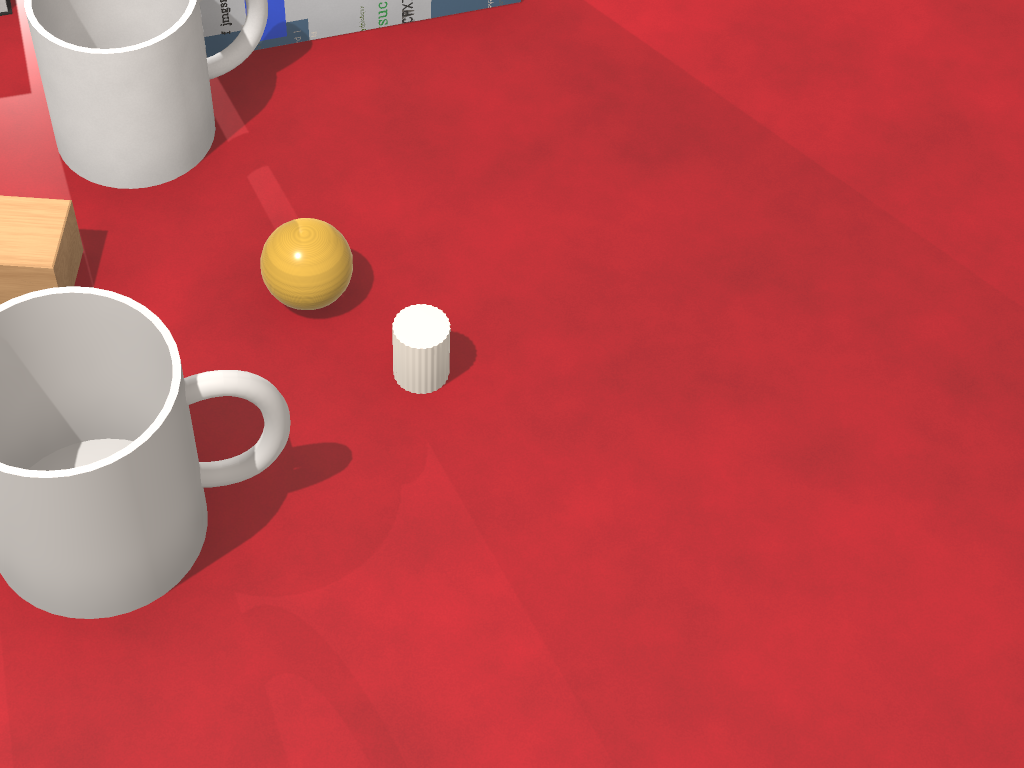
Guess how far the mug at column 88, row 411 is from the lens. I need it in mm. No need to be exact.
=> 697
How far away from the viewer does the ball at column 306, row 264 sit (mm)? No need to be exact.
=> 733
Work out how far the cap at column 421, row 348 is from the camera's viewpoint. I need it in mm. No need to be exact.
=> 714
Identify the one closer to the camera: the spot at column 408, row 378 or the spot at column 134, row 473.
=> spot at column 134, row 473
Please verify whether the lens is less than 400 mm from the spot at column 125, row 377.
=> No
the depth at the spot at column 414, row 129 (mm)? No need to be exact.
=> 832
